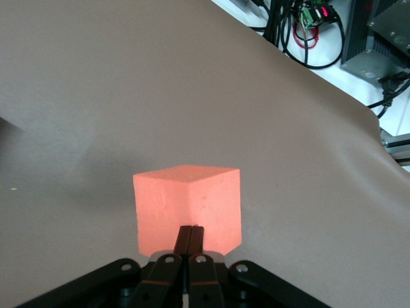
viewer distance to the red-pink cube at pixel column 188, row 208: 15.9 centimeters
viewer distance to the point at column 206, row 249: 17.0 centimeters
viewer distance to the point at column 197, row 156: 32.7 centimeters
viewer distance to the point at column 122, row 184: 29.6 centimeters
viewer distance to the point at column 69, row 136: 28.7 centimeters
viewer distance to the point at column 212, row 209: 17.3 centimeters
